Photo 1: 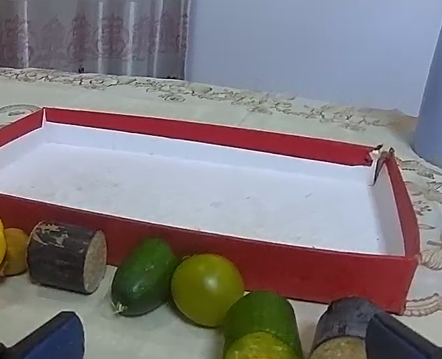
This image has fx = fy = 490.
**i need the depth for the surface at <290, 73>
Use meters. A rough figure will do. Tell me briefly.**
From the lens, the surface at <290, 73> is about 1.37m away.

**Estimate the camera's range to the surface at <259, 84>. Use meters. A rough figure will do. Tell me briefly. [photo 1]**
The surface at <259, 84> is at a depth of 1.43m.

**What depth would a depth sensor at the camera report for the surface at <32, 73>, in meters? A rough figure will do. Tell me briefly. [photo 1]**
The surface at <32, 73> is at a depth of 0.78m.

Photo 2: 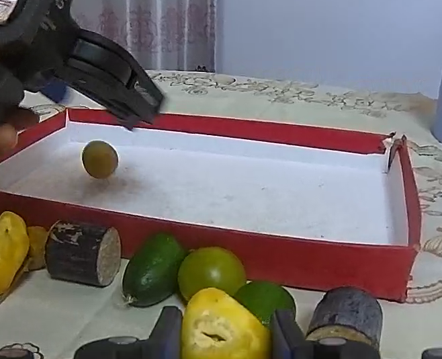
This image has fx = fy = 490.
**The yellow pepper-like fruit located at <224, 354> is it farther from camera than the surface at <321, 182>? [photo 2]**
no

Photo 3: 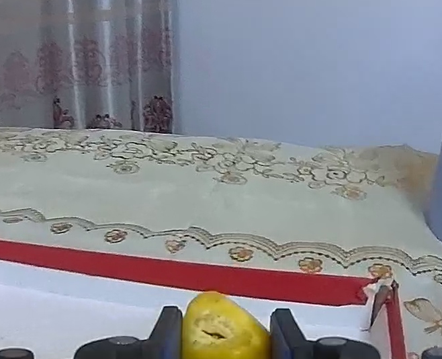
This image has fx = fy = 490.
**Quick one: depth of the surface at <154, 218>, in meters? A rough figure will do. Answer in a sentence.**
From where the picture was taken, the surface at <154, 218> is about 0.44m away.

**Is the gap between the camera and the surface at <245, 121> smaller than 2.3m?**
yes

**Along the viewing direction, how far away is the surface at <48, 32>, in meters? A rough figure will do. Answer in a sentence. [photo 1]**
The distance between the camera and the surface at <48, 32> comes out to 1.17m.

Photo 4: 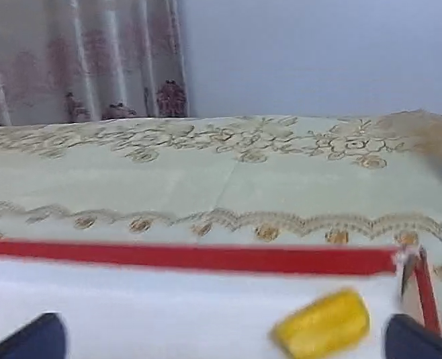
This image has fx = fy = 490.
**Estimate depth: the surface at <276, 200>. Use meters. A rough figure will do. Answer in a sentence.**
As far as I can tell, the surface at <276, 200> is 0.43m from the camera.

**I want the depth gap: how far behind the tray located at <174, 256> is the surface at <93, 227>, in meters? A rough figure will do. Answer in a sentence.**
The depth gap between the tray located at <174, 256> and the farther surface at <93, 227> is 0.10m.

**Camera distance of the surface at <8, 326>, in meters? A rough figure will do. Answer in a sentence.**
The estimated depth of the surface at <8, 326> from the camera is 0.30m.

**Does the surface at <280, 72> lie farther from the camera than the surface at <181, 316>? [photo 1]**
yes

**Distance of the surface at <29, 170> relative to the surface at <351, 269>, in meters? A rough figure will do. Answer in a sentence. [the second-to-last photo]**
The distance of the surface at <351, 269> from the surface at <29, 170> is about 0.37m.

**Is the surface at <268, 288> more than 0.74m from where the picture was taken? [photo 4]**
no

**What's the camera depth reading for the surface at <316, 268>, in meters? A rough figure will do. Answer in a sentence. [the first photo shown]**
The distance between the camera and the surface at <316, 268> comes out to 0.25m.

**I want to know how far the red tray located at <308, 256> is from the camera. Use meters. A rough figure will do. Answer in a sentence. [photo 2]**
From where the picture was taken, the red tray located at <308, 256> is about 0.26m away.

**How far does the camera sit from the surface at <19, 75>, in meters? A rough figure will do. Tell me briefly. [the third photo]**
The camera is separated from the surface at <19, 75> by 1.05m.

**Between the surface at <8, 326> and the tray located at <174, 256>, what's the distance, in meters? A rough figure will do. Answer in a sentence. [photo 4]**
Measured in 3D, the distance from the surface at <8, 326> to the tray located at <174, 256> is 0.12m.

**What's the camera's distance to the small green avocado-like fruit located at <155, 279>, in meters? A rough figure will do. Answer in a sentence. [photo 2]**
The range from the camera to the small green avocado-like fruit located at <155, 279> is 0.25m.

